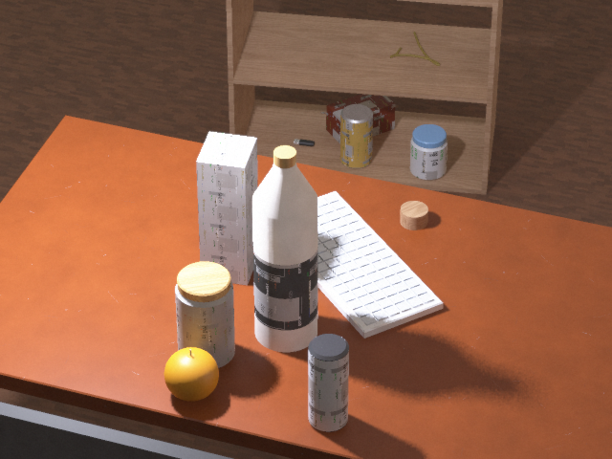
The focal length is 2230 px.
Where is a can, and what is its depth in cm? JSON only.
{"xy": [328, 382], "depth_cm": 289.9}
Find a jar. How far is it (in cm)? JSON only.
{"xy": [206, 310], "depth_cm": 298.1}
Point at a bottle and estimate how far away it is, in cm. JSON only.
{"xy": [285, 256], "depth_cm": 298.0}
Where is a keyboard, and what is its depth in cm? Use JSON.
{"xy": [366, 273], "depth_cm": 319.4}
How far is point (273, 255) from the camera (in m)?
2.982
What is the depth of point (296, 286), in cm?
301.5
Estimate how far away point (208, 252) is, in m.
3.176
